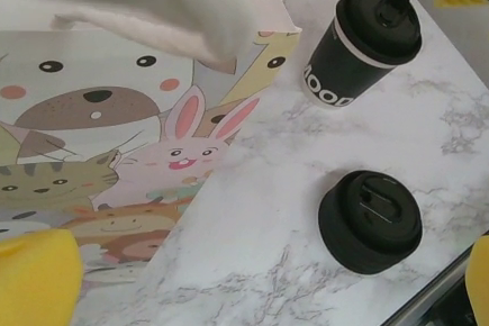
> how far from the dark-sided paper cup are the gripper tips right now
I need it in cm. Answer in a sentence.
The fingertips are 33 centimetres from the dark-sided paper cup.
